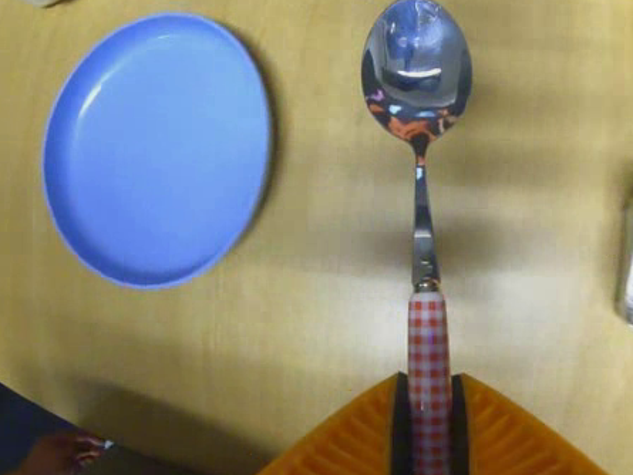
Measured from the camera, the spoon at (x=418, y=76) is 14.2cm away.
Looking through the camera, the table at (x=534, y=132) is about 26.3cm away.
The segment joining the table at (x=534, y=132) and the spoon at (x=418, y=76) has a length of 16.0cm.
In this image, the depth of the spot at pixel (x=433, y=115) is roughly 14.6cm.
In this photo, of the spot at pixel (x=505, y=343) and the spot at pixel (x=289, y=411), the one closer to the camera is the spot at pixel (x=505, y=343).
The straight-line distance between the spot at pixel (x=505, y=343) and the spot at pixel (x=512, y=68) is 20.9cm.
The spot at pixel (x=512, y=68) appears at a camera distance of 26.3cm.
Out of the spot at pixel (x=593, y=168) and the spot at pixel (x=111, y=105), closest to the camera is the spot at pixel (x=593, y=168).
